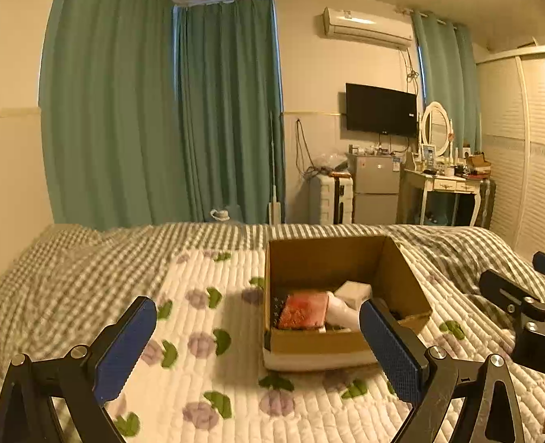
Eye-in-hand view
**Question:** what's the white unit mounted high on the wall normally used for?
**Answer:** cooling or heating the room

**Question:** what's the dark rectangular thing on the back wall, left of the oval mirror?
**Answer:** a flat-screen TV

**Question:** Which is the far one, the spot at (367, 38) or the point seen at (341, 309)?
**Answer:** The spot at (367, 38)

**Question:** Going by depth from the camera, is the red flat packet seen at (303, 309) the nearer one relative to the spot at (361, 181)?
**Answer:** Yes

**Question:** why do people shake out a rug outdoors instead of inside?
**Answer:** So the dust and crumbs don't end up back on the floor and furniture.

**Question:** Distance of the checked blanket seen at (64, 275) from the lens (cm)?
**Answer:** 33.1 cm

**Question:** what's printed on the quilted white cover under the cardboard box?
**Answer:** It has purplish flowers and green leaves on it.

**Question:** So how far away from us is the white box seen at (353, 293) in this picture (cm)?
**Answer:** 38.8 cm

